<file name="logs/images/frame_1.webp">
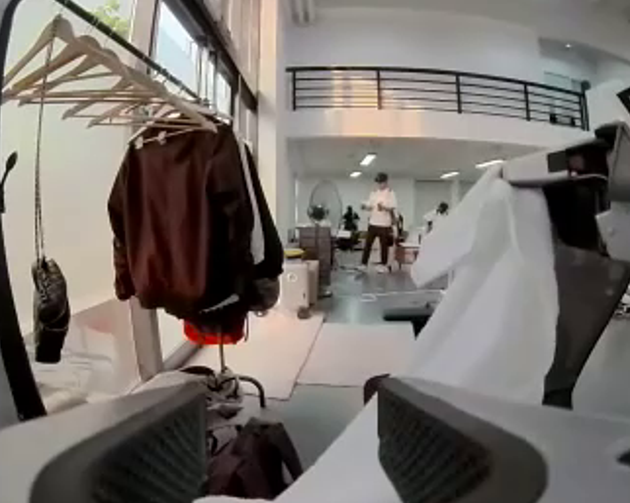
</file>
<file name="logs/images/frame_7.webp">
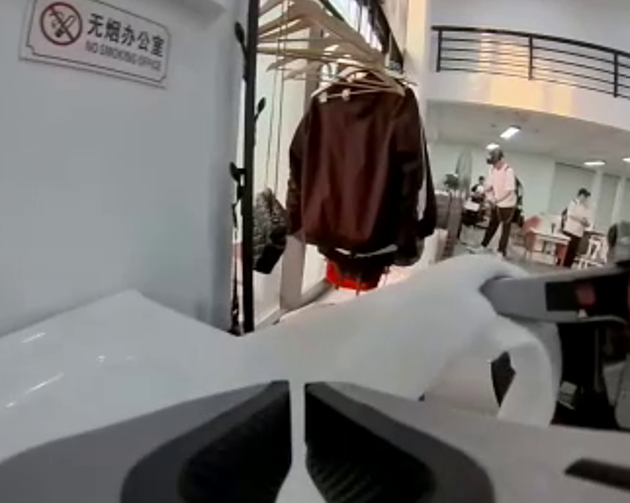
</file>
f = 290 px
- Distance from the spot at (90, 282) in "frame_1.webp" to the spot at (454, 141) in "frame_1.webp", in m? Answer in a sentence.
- That's roughly 5.40 metres.
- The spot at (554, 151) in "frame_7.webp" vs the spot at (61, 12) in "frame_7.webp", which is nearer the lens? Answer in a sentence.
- The spot at (61, 12) in "frame_7.webp" is closer to the camera.
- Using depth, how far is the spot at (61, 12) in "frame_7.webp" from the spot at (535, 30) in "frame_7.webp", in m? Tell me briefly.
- 5.87 metres or so.
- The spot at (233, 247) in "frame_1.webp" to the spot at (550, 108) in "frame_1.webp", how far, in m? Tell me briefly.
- ~6.37 metres
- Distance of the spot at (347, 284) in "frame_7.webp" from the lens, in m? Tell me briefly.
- Roughly 1.74 metres from the viewpoint.
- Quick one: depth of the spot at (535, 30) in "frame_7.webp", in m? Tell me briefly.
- About 3.39 metres.
